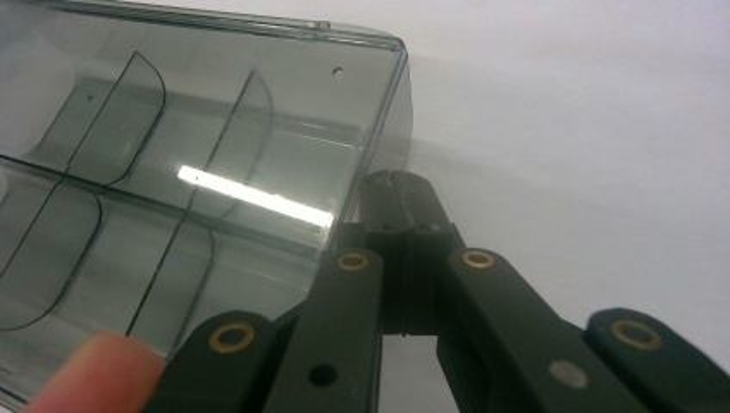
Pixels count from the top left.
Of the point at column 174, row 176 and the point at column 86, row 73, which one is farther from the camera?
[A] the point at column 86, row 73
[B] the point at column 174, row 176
A
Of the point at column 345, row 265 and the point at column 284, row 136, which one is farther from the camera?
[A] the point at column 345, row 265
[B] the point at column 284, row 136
B
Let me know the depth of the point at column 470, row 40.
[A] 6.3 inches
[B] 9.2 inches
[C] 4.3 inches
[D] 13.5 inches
A
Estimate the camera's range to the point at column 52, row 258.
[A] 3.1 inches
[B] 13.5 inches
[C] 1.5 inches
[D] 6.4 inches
D
